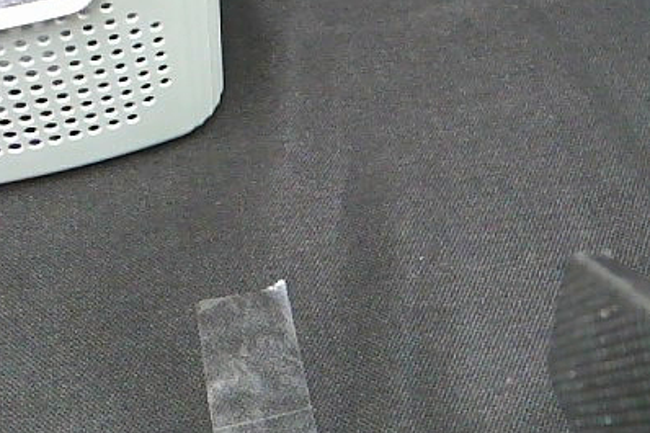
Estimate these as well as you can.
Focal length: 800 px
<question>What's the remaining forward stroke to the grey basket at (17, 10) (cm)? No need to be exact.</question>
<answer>24 cm along the approach axis.</answer>
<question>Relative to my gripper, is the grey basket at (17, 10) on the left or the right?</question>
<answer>Confirmed: left.</answer>
